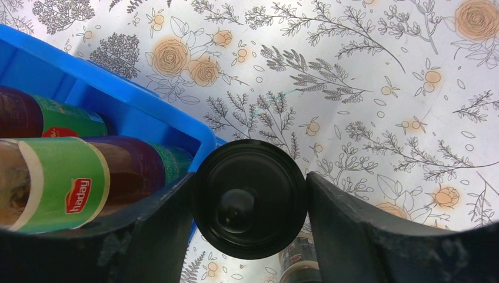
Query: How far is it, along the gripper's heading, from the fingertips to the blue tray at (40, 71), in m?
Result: 0.112 m.
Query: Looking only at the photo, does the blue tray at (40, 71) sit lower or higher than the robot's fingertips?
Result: Higher.
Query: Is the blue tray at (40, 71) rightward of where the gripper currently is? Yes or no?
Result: No.
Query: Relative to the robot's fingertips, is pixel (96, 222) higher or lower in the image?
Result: Lower.
